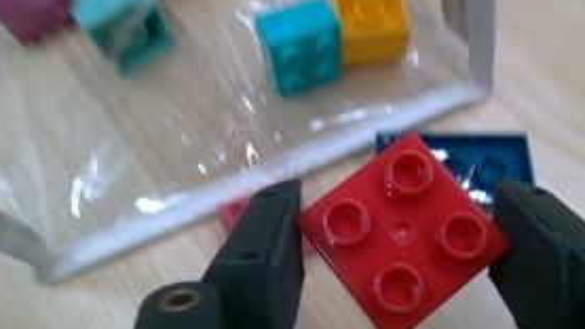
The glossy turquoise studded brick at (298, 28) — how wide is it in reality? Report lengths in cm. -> Best guess: 3.1 centimetres.
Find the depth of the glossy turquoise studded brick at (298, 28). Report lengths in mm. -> That's 186 millimetres.
